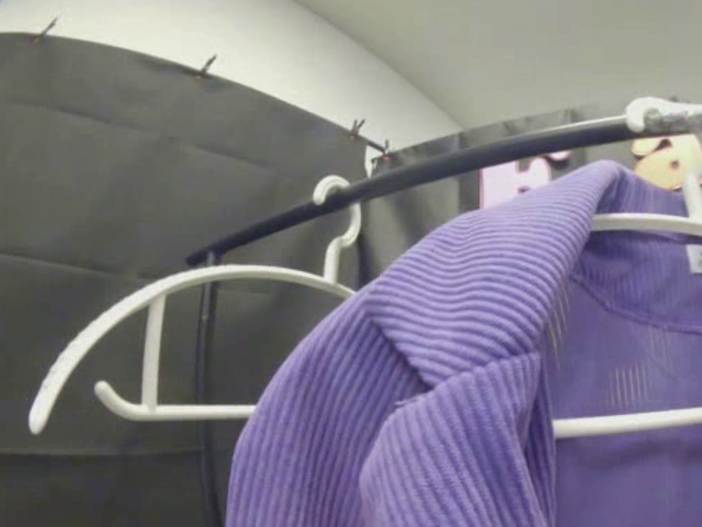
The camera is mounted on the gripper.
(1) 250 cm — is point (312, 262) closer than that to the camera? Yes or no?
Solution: Yes.
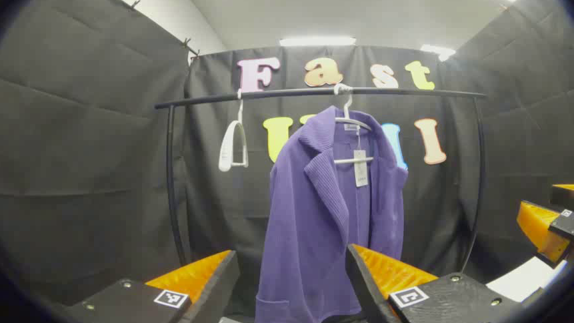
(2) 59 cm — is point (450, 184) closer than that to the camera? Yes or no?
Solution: No.
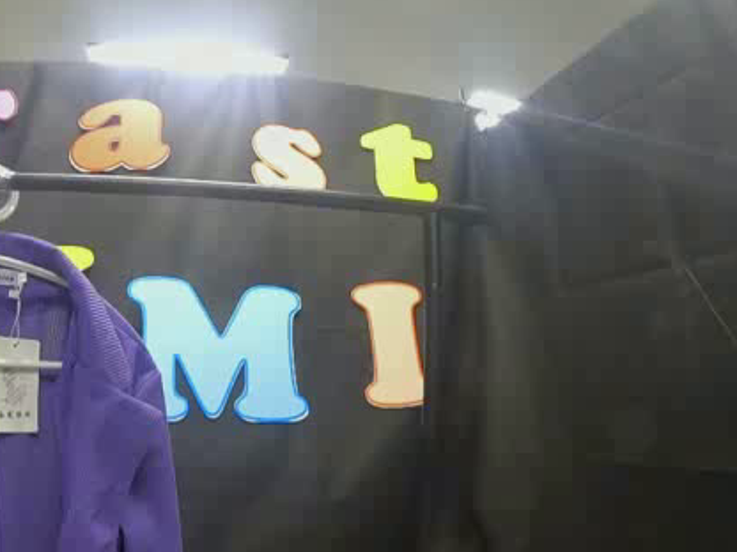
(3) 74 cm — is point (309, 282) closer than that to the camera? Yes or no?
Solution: No.
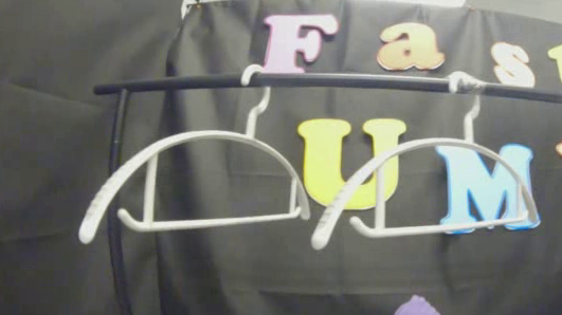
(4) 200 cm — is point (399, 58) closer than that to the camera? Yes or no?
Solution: Yes.
